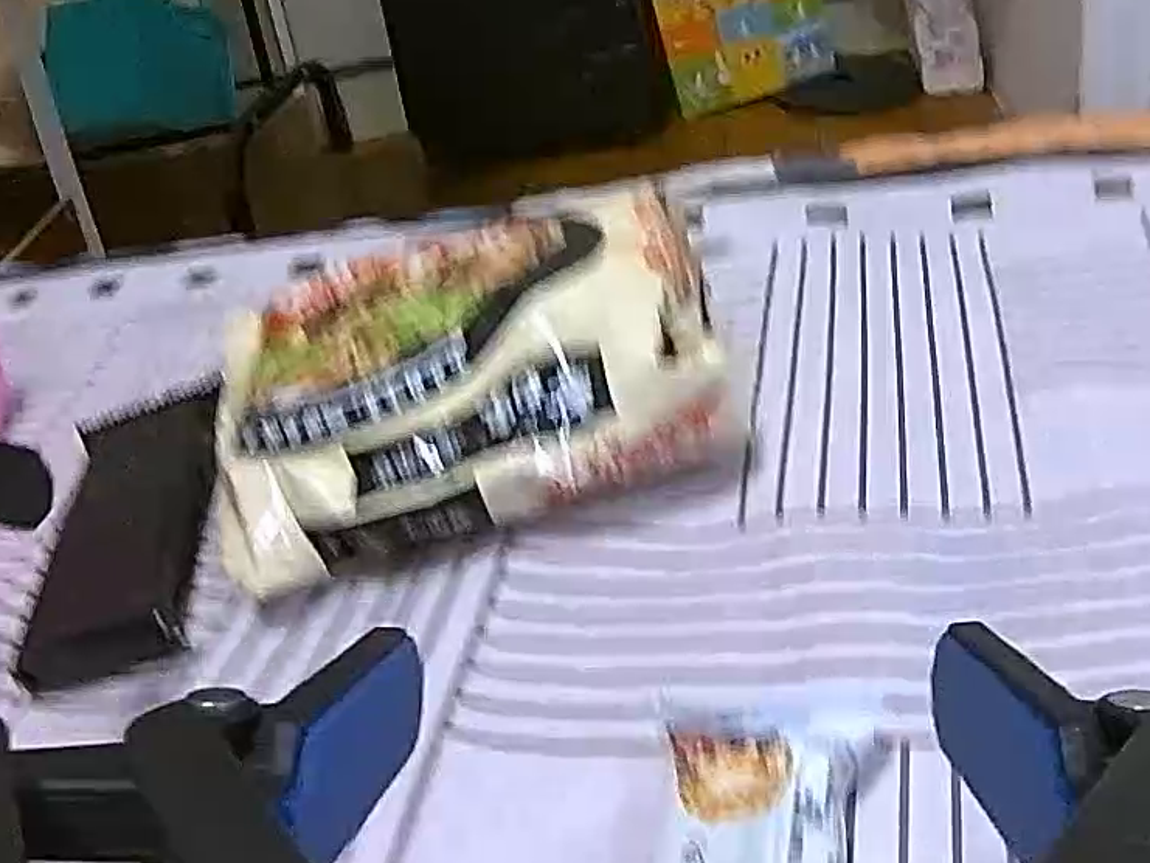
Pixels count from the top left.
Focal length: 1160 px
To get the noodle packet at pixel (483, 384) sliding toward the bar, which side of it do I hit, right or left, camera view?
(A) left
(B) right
(B) right
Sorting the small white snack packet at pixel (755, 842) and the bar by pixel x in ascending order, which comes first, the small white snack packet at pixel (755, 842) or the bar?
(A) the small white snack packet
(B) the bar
(B) the bar
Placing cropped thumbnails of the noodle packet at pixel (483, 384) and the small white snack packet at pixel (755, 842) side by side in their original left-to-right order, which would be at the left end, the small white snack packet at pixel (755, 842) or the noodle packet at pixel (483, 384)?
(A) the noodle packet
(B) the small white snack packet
(A) the noodle packet
